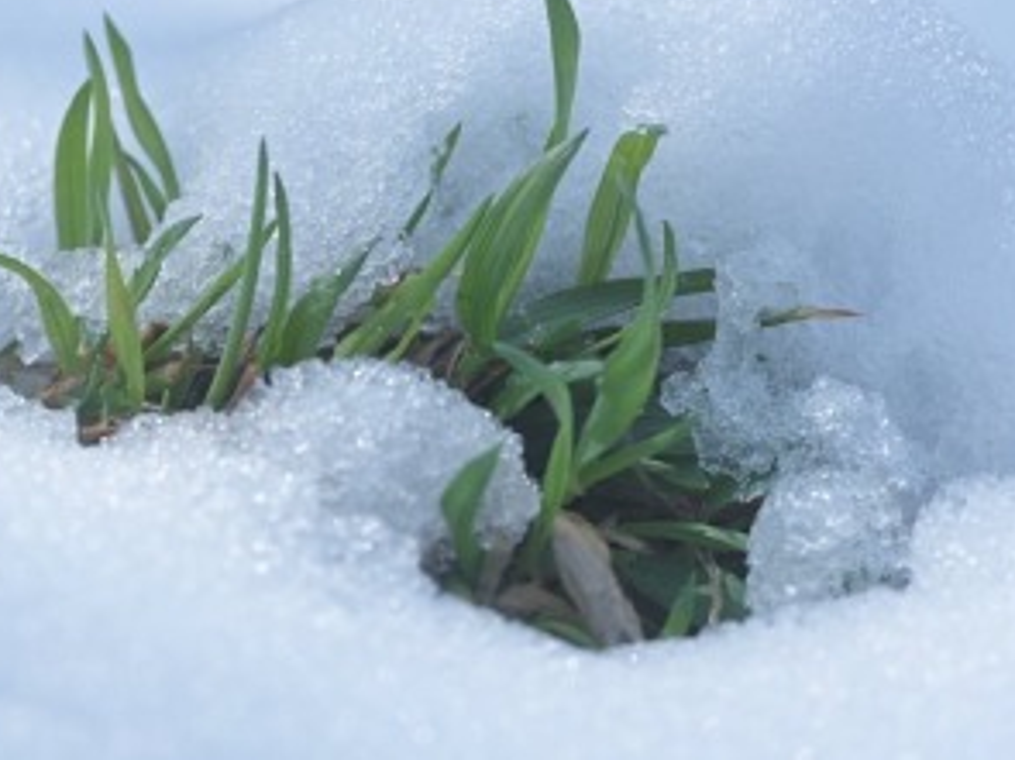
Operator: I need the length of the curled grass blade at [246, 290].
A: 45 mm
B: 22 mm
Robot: A
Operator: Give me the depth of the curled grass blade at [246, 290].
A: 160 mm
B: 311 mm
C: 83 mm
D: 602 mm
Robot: D
